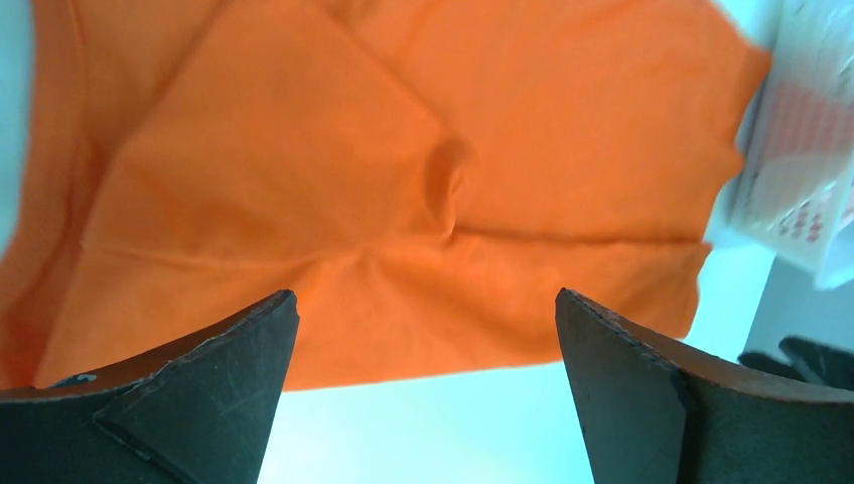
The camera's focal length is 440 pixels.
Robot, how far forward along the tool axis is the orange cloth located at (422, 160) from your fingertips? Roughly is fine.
Looks like 13 cm.
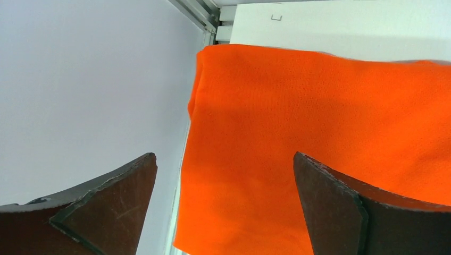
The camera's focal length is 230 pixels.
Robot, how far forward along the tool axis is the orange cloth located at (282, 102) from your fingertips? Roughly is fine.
Looks like 11 cm.
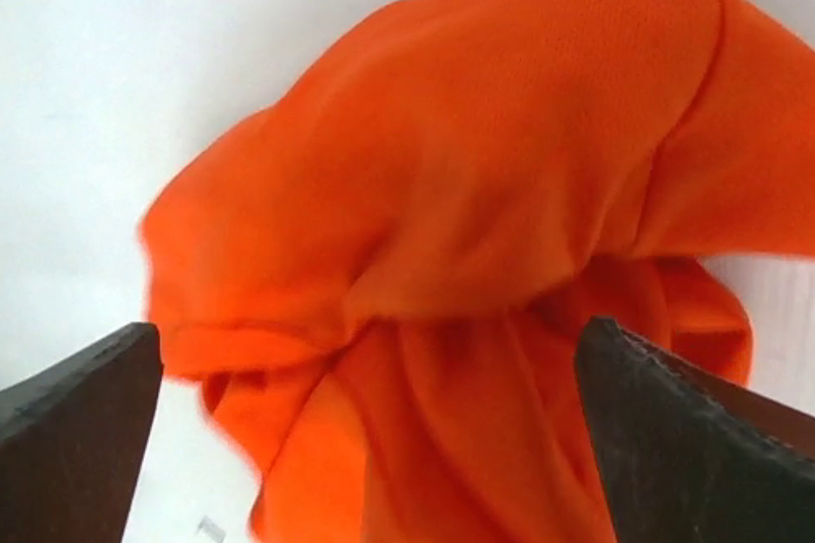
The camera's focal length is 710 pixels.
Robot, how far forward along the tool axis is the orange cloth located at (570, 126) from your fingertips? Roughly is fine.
Looks like 4 cm.
